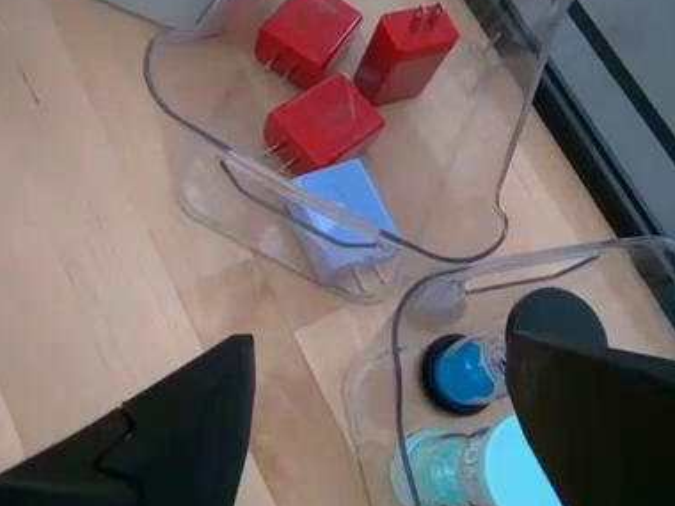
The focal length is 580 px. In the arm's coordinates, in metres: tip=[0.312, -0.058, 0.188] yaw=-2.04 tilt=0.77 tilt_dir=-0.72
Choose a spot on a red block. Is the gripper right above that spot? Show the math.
Red block: pixel (309, 25)
Where the gripper would land: (258, 444)
Offset right in the image ≈ 0.015 m
Offset up in the image ≈ 0.243 m
Image right, in the arm's axes = (cos(yaw), sin(yaw)) = (cos(-2.04), sin(-2.04)) = (-0.452, -0.892)
Image up, in the arm's axes = (-sin(yaw), cos(yaw)) = (0.892, -0.452)
Move = offset right * image right + offset up * image up = 0.015 * (-0.452, -0.892) + 0.243 * (0.892, -0.452) = (0.210, -0.123) m
Target = tip + move = (0.312, -0.058) + (0.210, -0.123) = (0.522, -0.181) m
Distance to move = sqrt(0.210^2 + (-0.123)^2) = 0.243 m
Lined up (within 0.02 m)? 0.243 >= 0.02, so no
